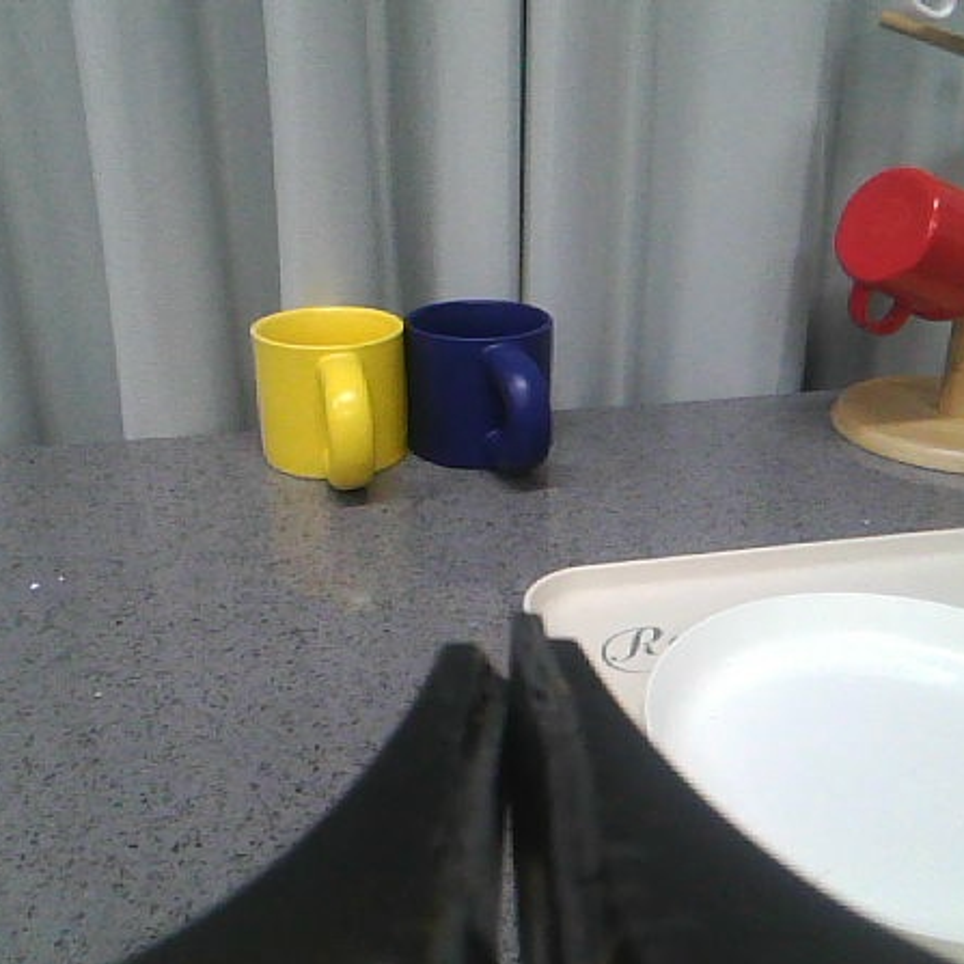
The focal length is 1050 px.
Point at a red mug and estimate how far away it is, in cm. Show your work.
Location: (921, 244)
Endpoints: (909, 166), (943, 320)
Size in the image = sqrt((943 - 909)^2 + (320 - 166)^2) = 158 px
Physical size ≈ 8.8 cm
Depth = focal length * physical size / size in the image = 1050 * 8.8 / 158 = 58.5 cm
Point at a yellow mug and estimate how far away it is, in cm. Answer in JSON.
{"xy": [328, 391], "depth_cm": 56.6}
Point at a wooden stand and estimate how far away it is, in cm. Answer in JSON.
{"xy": [960, 421], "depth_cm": 66.0}
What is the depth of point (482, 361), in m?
0.59
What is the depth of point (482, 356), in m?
0.59
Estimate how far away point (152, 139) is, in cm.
61.1
